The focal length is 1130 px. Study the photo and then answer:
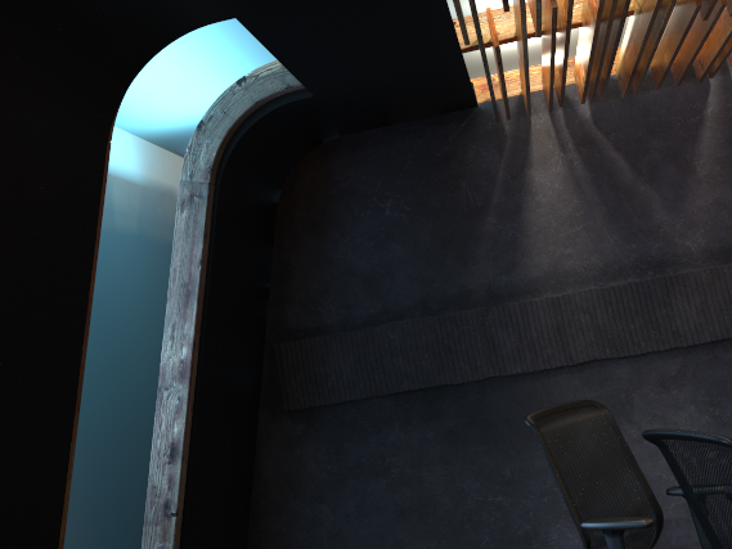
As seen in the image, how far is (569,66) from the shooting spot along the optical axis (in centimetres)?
775

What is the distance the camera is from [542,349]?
25.3ft

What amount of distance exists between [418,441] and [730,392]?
196 centimetres

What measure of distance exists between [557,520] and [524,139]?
2.42 m

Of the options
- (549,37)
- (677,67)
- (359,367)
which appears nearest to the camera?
(549,37)

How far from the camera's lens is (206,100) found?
8.25 m

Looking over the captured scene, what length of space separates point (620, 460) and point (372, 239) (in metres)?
3.00

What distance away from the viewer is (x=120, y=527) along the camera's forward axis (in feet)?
24.3

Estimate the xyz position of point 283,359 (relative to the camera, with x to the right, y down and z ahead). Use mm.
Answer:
(-569, 565, 7940)

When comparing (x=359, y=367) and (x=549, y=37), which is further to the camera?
(x=359, y=367)

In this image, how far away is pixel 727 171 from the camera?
7.59 meters

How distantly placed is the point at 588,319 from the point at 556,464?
280 cm

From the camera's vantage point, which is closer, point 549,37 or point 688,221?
point 549,37

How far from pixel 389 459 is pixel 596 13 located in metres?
3.62

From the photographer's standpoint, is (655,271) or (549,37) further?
(655,271)

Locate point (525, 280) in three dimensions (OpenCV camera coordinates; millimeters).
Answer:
(1043, 23, 7750)

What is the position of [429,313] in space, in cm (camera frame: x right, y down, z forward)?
(41, 24, 783)

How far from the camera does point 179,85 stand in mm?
7654

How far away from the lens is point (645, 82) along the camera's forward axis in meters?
7.68

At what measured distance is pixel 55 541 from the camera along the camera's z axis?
466cm

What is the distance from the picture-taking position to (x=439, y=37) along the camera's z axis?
5.65 meters

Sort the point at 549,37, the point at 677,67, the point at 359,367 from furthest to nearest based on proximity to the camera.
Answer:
1. the point at 359,367
2. the point at 677,67
3. the point at 549,37

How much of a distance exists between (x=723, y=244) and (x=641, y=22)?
7.07 feet
